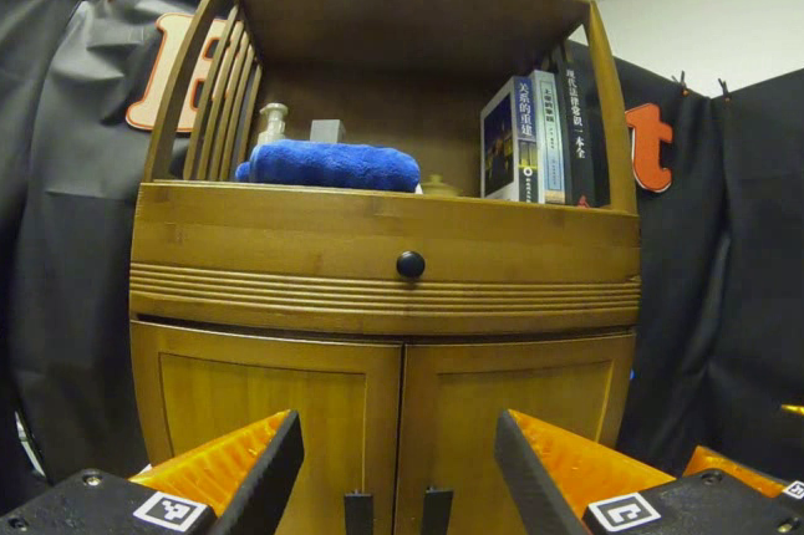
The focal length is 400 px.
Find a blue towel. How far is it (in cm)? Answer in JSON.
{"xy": [329, 164], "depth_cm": 37.8}
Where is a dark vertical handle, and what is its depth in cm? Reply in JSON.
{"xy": [438, 498], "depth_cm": 33.7}
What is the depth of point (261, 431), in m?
0.129
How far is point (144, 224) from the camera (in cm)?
31.6
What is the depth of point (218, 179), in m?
0.580
